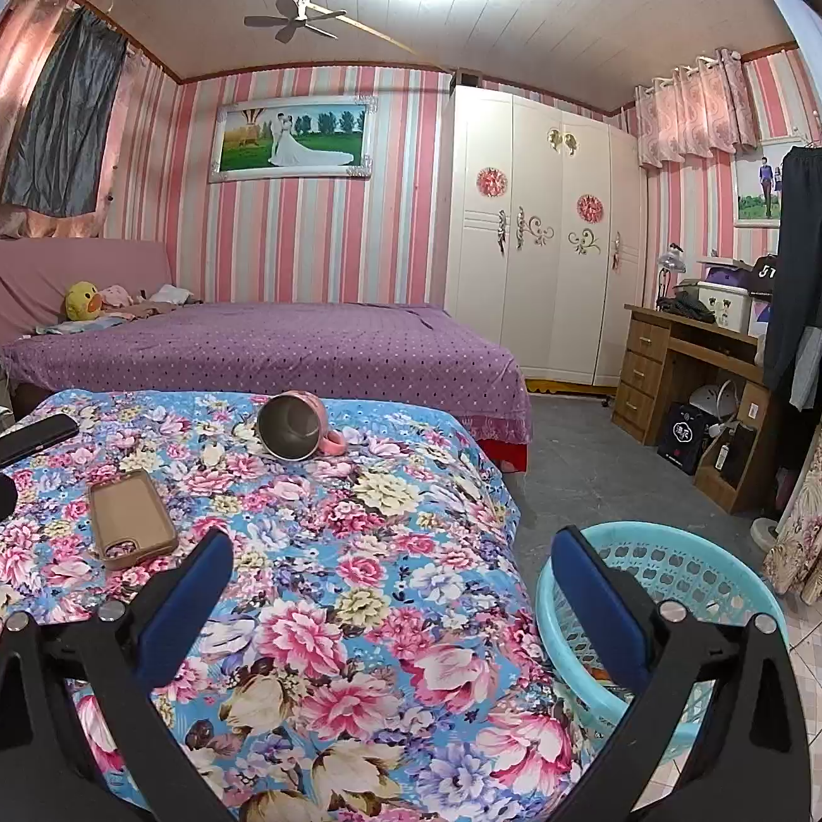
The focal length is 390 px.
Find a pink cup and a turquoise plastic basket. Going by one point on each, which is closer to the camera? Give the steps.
Pink cup: at (292, 423), depth ≈ 46.0 cm
Turquoise plastic basket: at (681, 566), depth ≈ 30.1 cm
Compare the depths: 30.1 < 46.0
Closer to the camera: turquoise plastic basket
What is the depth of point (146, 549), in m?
0.26
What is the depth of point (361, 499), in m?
0.37
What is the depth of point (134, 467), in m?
0.39
